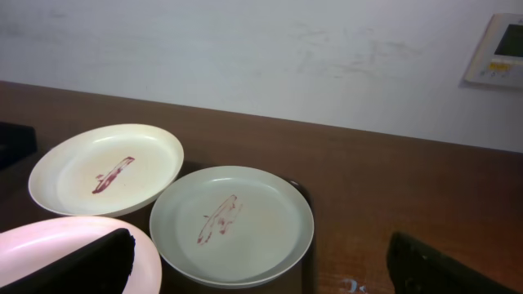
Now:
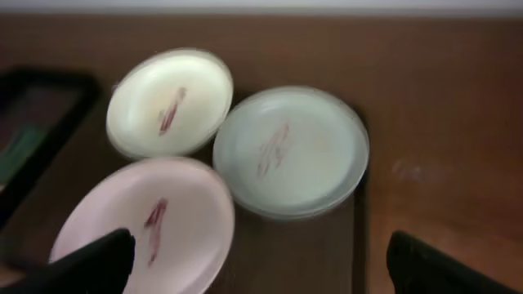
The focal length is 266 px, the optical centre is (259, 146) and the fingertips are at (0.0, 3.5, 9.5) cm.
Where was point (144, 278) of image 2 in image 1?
out of view
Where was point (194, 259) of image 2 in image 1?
out of view
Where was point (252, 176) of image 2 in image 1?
[191, 243]
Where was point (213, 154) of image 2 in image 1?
[150, 219]
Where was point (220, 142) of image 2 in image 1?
[159, 208]
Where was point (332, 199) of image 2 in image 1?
[278, 271]
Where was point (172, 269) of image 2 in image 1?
out of view
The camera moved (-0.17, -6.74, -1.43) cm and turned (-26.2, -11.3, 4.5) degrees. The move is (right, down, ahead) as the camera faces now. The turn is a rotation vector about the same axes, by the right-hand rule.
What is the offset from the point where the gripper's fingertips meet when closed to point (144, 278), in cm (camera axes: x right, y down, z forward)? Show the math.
Same point in image 1: out of view, so can't triangulate
Depth ≈ 25.8 cm
Right of the camera ≈ -11.3 cm
Down from the camera ≈ 13.0 cm
Offset = (right, down, depth) - fingertips = (-11.3, 13.0, 25.8) - (0.0, 3.5, 9.5) = (-11.3, 9.5, 16.3) cm
Would closing now pinch that exact spot? no
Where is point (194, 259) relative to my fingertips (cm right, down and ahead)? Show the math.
Same point in image 1: out of view, so can't triangulate
Depth ≈ 26.5 cm
Right of the camera ≈ -6.4 cm
Down from the camera ≈ 11.4 cm
Offset = (right, down, depth) - fingertips = (-6.4, 11.4, 26.5) - (0.0, 3.5, 9.5) = (-6.4, 7.9, 17.0) cm
Would closing now pinch that exact spot? no
